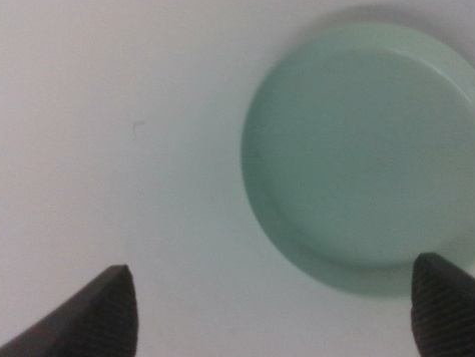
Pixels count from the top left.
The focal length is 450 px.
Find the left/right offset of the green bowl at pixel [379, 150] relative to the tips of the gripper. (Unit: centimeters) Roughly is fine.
8 centimeters to the right, roughly.
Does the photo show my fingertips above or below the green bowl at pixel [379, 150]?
In the photo, the fingertips are below the green bowl at pixel [379, 150].
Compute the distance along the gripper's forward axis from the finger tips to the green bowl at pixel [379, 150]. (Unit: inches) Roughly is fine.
Estimated 8 inches.
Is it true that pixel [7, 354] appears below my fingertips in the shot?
Yes.
